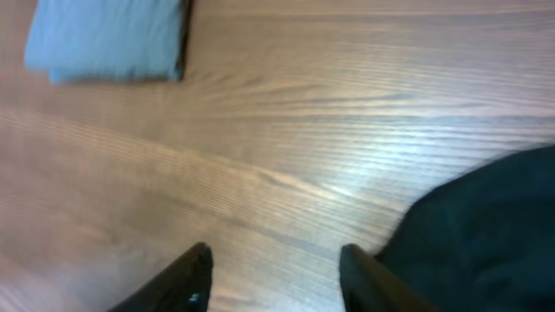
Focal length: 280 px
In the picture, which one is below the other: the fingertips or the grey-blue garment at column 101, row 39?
The fingertips
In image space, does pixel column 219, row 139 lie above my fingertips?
Yes
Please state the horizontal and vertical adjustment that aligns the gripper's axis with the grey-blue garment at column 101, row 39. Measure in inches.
10.1 in left and 2.2 in up
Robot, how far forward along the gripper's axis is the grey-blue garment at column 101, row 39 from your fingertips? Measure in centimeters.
Approx. 36.5 cm
